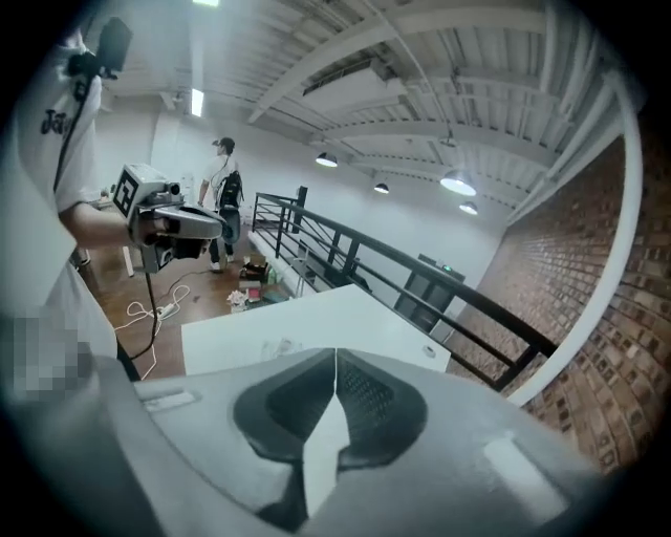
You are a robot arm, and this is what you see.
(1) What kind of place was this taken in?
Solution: It is an indoor, loft-like space with a high white ceiling, exposed beams and a brick wall.
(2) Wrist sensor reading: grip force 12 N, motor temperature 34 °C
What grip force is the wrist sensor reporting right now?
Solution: The wrist sensor is reporting a grip force of 12 N.
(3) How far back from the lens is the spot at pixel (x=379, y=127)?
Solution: 2.44m
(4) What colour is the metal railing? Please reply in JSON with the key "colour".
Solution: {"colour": "black"}
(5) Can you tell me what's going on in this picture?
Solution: A fisheye view over a gripper's dark fingertips shows a white table, a person at the left holding another gripper device, and someone in a cap standing further back near a railing.
